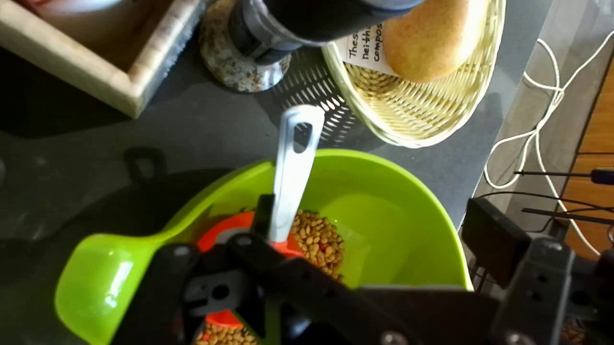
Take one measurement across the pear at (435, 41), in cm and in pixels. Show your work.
Real span: about 6.2 cm
Endpoints: (383, 41), (479, 41)
Apparent span = 479 - 383 = 96 px
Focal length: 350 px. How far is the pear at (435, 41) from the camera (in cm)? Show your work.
Depth = focal length * real span / apparent span = 350 * 6.2 / 96 = 22.6 cm
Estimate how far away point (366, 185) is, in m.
0.21
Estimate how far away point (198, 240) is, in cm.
17.4
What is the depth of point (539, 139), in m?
1.77
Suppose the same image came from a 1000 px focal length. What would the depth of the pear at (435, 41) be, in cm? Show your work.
Depth = focal length * real span / apparent span = 1000 * 6.2 / 96 = 64.6 cm
